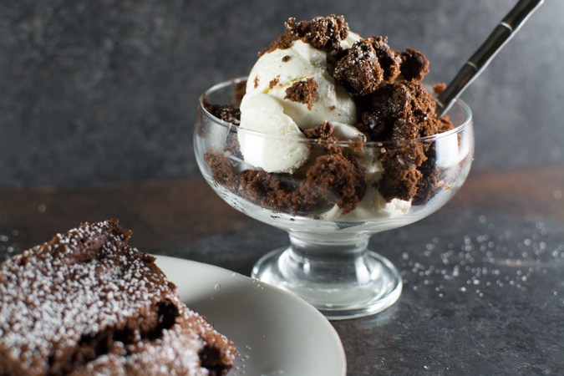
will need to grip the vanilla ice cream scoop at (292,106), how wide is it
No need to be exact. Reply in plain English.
Close to 0.05 m.
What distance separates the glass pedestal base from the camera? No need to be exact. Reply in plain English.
0.39 m.
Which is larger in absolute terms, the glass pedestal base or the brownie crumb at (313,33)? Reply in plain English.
The glass pedestal base, I'd say.
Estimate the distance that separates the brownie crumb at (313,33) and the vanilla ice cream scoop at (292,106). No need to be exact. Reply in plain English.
About 0.03 m.
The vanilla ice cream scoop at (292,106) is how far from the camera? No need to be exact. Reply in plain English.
0.35 m, roughly.
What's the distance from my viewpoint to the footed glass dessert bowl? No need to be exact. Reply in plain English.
0.34 m from the camera.
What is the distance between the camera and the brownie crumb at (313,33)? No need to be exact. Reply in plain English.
0.36 m, roughly.
